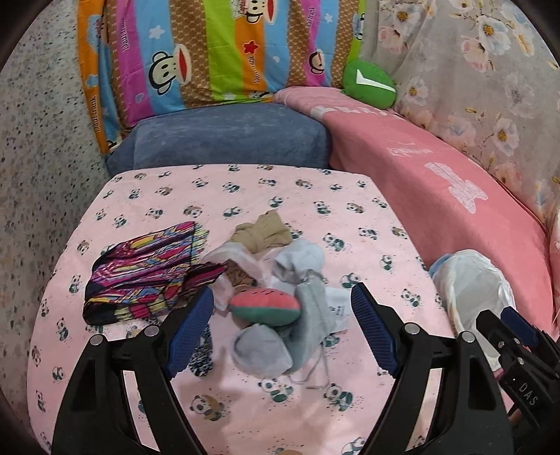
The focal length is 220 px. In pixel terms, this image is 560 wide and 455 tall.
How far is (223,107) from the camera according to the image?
0.848 metres

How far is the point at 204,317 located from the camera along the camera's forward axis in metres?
0.099

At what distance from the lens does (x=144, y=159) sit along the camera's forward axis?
51.2 cm

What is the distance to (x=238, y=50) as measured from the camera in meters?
0.679

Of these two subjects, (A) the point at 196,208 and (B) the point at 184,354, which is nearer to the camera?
(B) the point at 184,354

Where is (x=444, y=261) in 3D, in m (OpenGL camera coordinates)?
(0.312, -0.066, -0.321)

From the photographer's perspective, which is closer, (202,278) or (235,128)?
(202,278)

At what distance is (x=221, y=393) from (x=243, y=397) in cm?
2.3

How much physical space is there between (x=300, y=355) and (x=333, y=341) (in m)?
0.061

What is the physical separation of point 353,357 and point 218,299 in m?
0.171

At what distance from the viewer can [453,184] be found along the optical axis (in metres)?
0.479

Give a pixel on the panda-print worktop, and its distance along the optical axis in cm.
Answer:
(244, 403), 16.5 cm

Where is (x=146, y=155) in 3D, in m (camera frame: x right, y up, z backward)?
(-0.393, 0.209, -0.516)

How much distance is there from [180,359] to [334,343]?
0.204 meters

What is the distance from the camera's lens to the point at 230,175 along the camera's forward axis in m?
0.443

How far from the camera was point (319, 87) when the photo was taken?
1.030 meters

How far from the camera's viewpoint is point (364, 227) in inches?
14.58

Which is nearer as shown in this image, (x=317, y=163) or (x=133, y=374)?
(x=133, y=374)
